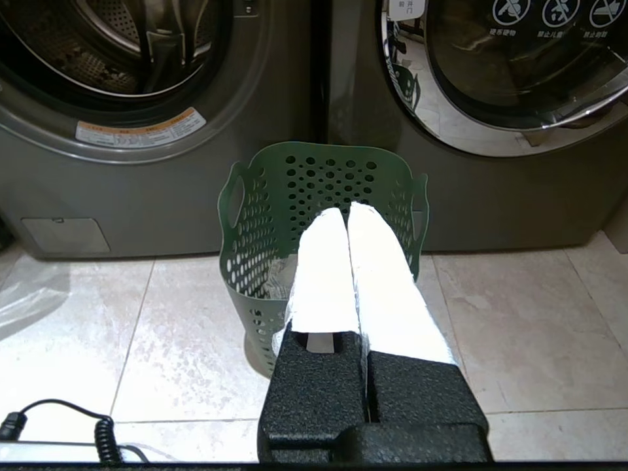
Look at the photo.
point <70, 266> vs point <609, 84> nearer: point <609, 84>
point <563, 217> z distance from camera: 39.3 inches
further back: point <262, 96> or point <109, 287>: point <109, 287>
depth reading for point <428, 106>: 29.8 inches
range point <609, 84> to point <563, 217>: 13.4 inches
